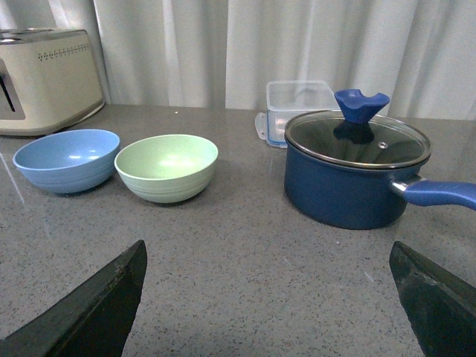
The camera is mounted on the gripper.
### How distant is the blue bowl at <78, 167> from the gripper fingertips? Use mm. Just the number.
342

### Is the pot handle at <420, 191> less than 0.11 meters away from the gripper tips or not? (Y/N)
N

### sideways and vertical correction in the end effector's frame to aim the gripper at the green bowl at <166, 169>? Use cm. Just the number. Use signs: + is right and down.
[-11.7, 13.6]

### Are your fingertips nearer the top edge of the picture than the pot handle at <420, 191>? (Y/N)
N

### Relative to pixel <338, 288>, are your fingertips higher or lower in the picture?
higher

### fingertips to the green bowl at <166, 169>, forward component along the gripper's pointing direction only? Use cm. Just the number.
31.7

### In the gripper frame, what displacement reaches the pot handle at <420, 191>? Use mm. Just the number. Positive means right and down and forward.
[163, 76, 160]

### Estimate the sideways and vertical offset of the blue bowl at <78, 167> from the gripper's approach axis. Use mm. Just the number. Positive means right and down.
[-209, 99]

